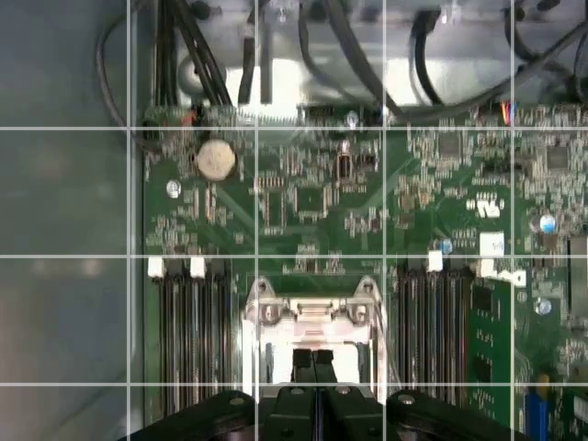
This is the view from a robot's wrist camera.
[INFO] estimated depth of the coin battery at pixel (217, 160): 187 millimetres
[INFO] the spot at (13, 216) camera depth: 105 millimetres
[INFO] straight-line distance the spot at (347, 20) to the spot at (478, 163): 109 millimetres
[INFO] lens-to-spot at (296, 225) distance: 192 millimetres
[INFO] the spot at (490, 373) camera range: 167 millimetres
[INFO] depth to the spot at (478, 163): 192 millimetres
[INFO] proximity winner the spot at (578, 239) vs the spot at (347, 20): the spot at (347, 20)
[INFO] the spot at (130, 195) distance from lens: 185 millimetres
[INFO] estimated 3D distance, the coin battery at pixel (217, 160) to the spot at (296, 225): 53 millimetres
